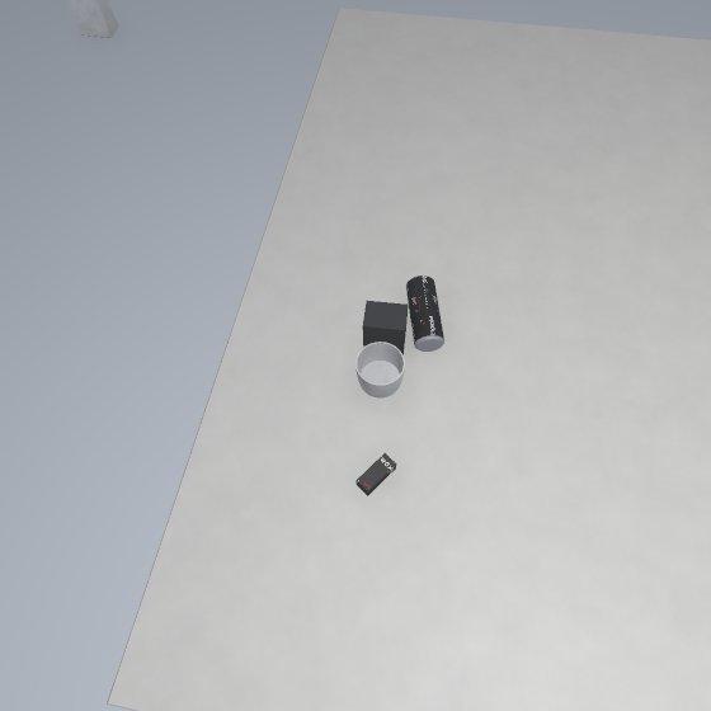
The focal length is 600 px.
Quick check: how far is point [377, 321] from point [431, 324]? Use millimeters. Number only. 104
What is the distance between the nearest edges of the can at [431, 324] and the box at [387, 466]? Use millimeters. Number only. 201
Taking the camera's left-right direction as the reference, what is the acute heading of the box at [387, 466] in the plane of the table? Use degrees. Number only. 44
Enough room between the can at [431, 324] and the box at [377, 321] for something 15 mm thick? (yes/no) No.
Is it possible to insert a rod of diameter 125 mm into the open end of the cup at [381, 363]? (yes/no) No.
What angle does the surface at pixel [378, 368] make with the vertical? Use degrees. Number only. 90
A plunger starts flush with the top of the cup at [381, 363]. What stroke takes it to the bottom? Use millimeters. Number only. 56
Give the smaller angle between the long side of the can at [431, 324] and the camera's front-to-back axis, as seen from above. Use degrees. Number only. 1
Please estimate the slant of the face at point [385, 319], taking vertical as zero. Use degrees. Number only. 90
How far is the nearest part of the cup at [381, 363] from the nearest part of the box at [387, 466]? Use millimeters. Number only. 104
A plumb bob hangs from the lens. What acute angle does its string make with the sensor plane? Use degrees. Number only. 62
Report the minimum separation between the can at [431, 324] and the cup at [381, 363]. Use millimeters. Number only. 40
